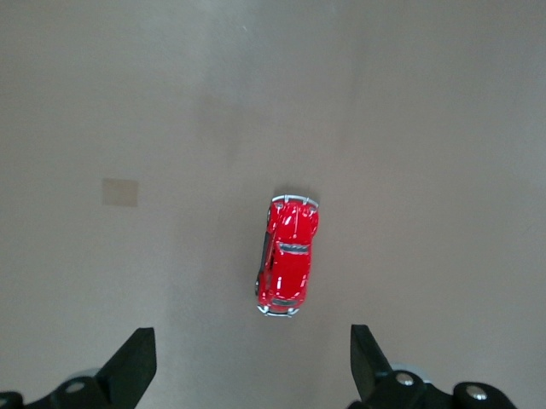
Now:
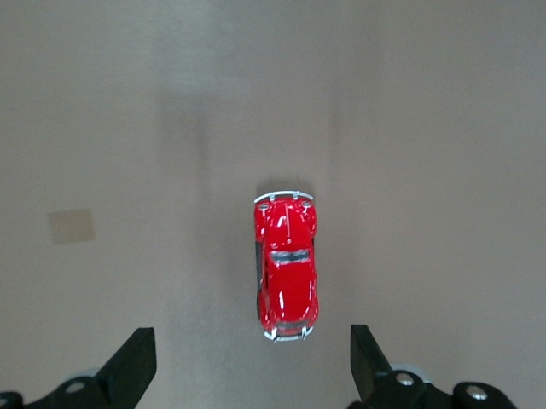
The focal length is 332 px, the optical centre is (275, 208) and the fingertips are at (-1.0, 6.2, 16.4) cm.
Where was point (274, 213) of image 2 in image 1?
[286, 212]
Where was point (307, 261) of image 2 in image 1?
[306, 254]
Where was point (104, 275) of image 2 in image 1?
[137, 237]
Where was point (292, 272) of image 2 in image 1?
[292, 261]
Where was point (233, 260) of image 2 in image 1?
[244, 243]
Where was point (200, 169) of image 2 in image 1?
[230, 166]
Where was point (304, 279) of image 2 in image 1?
[300, 268]
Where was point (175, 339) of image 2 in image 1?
[184, 300]
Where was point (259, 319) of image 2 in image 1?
[257, 295]
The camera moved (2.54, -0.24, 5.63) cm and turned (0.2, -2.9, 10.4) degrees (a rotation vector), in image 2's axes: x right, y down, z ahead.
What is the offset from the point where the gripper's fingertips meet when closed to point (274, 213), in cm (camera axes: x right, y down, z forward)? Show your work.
Same point in image 1: (286, 212)
Lens distortion: small
With the camera's turn undone = (286, 212) rotated by (-0.2, 2.9, -10.4) degrees = (303, 210)
Parallax in x = 303 - 274 = 29 px
Pixels from centre = 303 - 275 = 28 px
Depth = (focal length * move right - pixels from centre * move ahead) / parallax = (332 * 2.54 - 28 * 5.63) / 29 = (843.28 - 157.64) / 29 = 685.64 / 29 = 23.6 cm
Right of the camera = (x - centre x) * depth / focal length = (274 - 275) * 23.6 / 332 = -0.1 cm
Down from the camera = (y - centre y) * depth / focal length = (213 - 208) * 23.6 / 332 = 0.4 cm
From the fingertips = (right, down, depth) - fingertips = (-0.1, 0.4, 23.6) - (-1.0, 6.2, 16.4) = (0.9, -5.8, 7.2) cm
Is that point where the fingertips would close? no
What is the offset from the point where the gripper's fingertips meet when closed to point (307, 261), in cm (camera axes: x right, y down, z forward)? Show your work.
Same point in image 1: (306, 254)
Lens distortion: small
With the camera's turn undone = (306, 254) rotated by (-0.2, 2.9, -10.4) degrees = (331, 248)
Parallax in x = 331 - 307 = 24 px
Pixels from centre = 331 - 275 = 56 px
Depth = (focal length * move right - pixels from centre * move ahead) / parallax = (332 * 2.54 - 56 * 5.63) / 24 = (843.28 - 315.28) / 24 = 528 / 24 = 22.0 cm
Right of the camera = (x - centre x) * depth / focal length = (307 - 275) * 22.0 / 332 = 2.1 cm
Down from the camera = (y - centre y) * depth / focal length = (261 - 208) * 22.0 / 332 = 3.5 cm
From the fingertips = (right, down, depth) - fingertips = (2.1, 3.5, 22.0) - (-1.0, 6.2, 16.4) = (3.1, -2.7, 5.6) cm
Is that point where the fingertips would close? no
